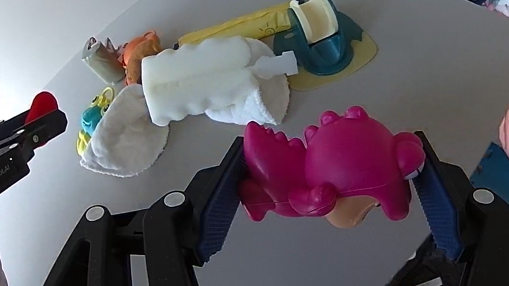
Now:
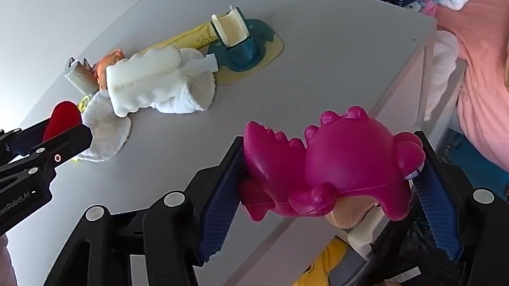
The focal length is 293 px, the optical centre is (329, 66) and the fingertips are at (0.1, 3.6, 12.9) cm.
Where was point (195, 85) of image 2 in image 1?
[265, 90]
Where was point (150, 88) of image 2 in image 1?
[206, 93]
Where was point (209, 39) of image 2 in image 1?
[276, 29]
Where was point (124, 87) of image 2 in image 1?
[167, 87]
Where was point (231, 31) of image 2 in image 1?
[316, 22]
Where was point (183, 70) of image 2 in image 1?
[253, 70]
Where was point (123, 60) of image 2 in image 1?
[167, 50]
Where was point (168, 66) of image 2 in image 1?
[229, 63]
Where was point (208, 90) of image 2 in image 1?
[280, 97]
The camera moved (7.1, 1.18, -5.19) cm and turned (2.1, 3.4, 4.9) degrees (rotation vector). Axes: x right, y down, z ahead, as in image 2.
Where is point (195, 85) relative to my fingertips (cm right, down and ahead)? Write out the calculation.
Match in image 1: (265, 90)
Lens distortion: too large to triangulate
Depth ≈ 25.5 cm
Right of the camera ≈ -12.6 cm
Down from the camera ≈ 1.8 cm
Offset = (right, down, depth) - fingertips = (-12.6, 1.8, 25.5) - (0.1, 3.6, 12.9) = (-12.7, -1.8, 12.6) cm
If I closed now, would that point be between the fingertips? no
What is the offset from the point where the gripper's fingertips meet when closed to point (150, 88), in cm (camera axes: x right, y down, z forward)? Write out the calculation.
Match in image 1: (206, 93)
Lens distortion: too large to triangulate
Depth ≈ 22.9 cm
Right of the camera ≈ -16.1 cm
Down from the camera ≈ 2.0 cm
Offset = (right, down, depth) - fingertips = (-16.1, 2.0, 22.9) - (0.1, 3.6, 12.9) = (-16.2, -1.6, 10.0) cm
If I closed now, would that point be between the fingertips? no
